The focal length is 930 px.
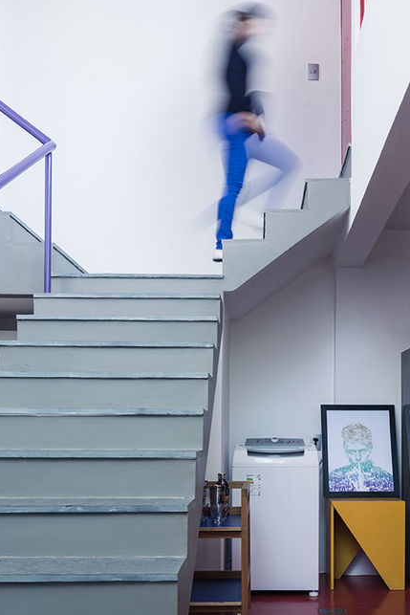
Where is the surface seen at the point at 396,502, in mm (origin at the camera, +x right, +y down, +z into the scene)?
(1246, 1270, 6131)

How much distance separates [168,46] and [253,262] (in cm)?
240

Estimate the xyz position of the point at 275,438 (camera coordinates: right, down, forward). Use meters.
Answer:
(0.49, 0.90, 6.45)

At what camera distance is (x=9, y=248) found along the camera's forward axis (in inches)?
195

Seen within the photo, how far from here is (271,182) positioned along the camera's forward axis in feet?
22.2

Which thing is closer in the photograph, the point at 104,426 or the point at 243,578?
the point at 104,426

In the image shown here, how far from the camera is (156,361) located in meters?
4.10

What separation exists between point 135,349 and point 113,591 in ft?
5.07

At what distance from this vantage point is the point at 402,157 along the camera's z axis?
13.9 feet

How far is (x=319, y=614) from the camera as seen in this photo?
17.4ft

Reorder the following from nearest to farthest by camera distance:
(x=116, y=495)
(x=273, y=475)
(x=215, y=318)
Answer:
(x=116, y=495) < (x=215, y=318) < (x=273, y=475)

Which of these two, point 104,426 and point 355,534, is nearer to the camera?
point 104,426

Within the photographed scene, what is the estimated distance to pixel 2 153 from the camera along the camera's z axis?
6.76 meters

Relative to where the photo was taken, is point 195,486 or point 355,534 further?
point 355,534

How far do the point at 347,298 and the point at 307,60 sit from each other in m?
1.78

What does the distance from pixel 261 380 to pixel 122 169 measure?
6.03ft

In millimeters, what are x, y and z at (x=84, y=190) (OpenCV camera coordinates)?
(-879, -851, 6759)

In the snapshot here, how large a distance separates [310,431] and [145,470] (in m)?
3.68

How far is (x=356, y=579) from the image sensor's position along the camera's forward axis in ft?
20.9

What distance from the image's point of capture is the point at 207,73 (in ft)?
22.4

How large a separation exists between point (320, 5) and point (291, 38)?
0.34 meters

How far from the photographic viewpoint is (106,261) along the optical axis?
6713 millimetres

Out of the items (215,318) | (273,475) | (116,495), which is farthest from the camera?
(273,475)
